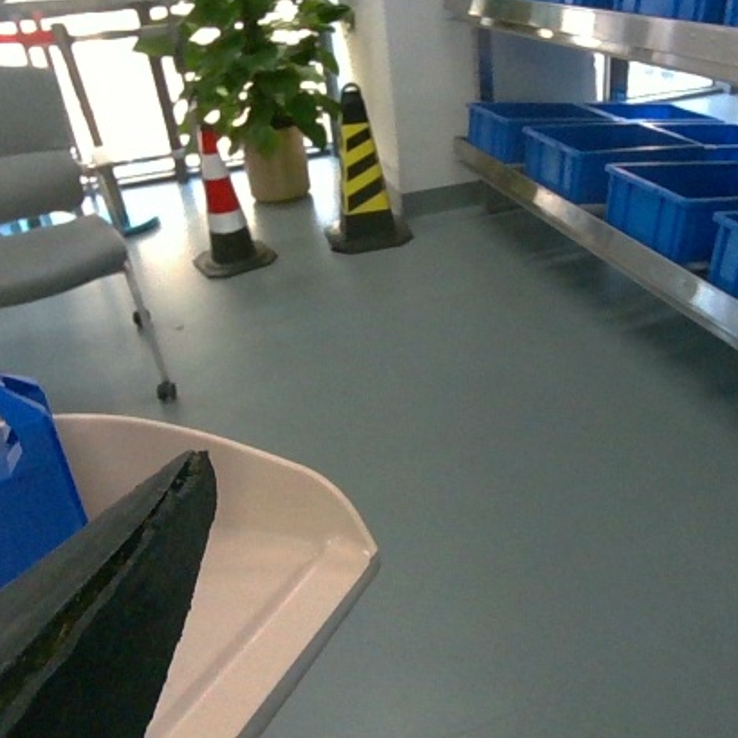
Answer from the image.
Q: Which way, and how far, should the hand shift sideways to be centered on the tray at [276, 565]?
A) right by 7 cm
B) left by 7 cm
A: B) left by 7 cm
Q: In the gripper's camera frame: up or down to point at the tray at [276, 565]?
A) down
B) up
A: A) down
Q: Is the tray at [276, 565] beyond where the jaws end up after a 5 cm advance along their pointing direction?
A) Yes
B) No
A: A) Yes
